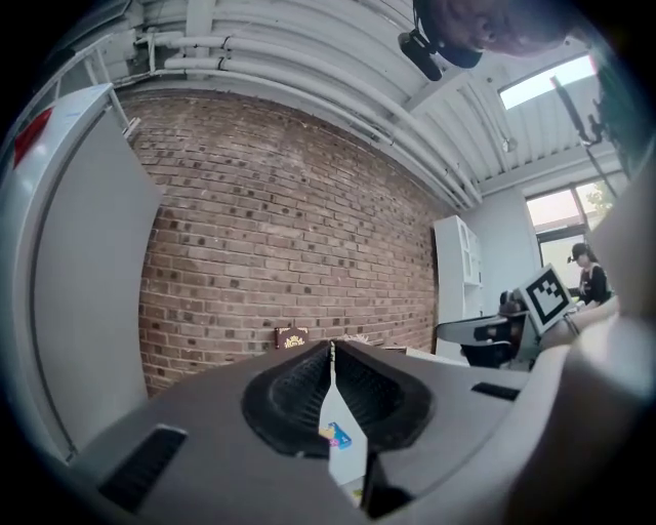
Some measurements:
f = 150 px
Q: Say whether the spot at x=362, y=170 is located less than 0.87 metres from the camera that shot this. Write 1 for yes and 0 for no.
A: 0
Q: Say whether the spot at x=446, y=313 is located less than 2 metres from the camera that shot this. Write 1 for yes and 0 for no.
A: 1
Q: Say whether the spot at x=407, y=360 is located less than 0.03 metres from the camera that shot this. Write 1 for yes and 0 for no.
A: 0
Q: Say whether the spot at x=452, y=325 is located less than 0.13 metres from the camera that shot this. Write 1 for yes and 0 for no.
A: 0
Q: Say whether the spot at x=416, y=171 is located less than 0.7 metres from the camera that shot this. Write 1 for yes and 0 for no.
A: 0
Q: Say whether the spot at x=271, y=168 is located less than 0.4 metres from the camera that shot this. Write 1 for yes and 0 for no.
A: 0
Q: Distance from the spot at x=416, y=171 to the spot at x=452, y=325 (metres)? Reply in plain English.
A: approx 2.013 metres
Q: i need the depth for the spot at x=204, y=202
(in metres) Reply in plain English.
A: It's about 0.617 metres away.
